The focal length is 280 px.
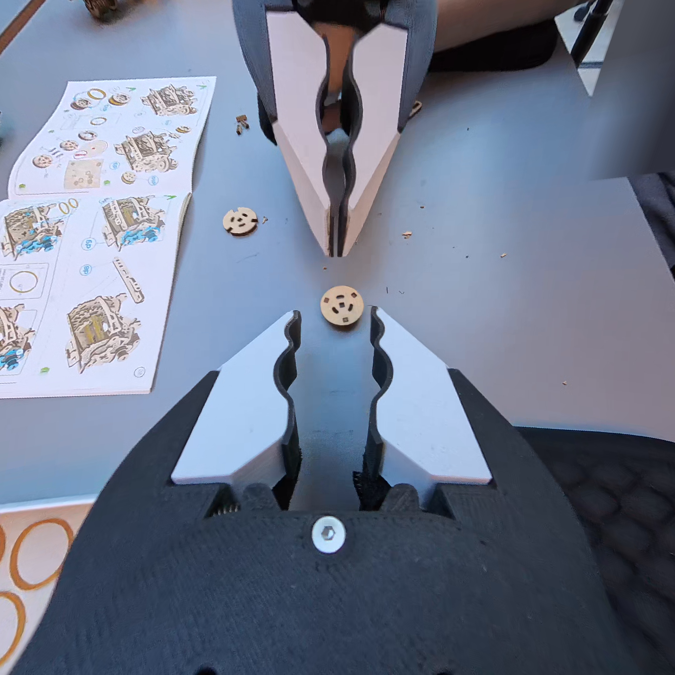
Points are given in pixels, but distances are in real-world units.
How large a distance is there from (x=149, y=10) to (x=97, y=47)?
8.3 centimetres

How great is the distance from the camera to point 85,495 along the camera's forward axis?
5.61 inches

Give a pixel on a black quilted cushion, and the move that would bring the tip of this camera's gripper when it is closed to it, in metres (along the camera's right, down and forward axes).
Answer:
(602, 511), offset (0.112, 0.088, -0.033)

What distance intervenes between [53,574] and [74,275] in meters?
0.17

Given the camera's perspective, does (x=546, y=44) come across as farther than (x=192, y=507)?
Yes

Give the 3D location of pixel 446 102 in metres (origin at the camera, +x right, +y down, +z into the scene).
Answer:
(0.097, -0.210, 0.252)

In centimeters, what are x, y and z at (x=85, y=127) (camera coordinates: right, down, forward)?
(-21.8, -18.2, 24.6)

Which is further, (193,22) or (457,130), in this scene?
(193,22)

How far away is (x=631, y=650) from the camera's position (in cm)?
10.3

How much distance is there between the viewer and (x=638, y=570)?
0.368ft

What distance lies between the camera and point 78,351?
17.1 cm

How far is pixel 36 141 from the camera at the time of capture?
0.24 meters

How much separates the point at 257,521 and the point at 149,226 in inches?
8.63

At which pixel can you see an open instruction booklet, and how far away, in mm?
(91, 255), 193 mm

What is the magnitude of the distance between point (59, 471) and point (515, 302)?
10.82 inches

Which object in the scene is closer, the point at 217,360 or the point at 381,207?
the point at 217,360

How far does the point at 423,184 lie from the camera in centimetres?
21.7

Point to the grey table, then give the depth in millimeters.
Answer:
[474,328], 173 millimeters

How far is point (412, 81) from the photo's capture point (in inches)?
5.33

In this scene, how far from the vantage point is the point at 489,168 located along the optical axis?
0.729 feet
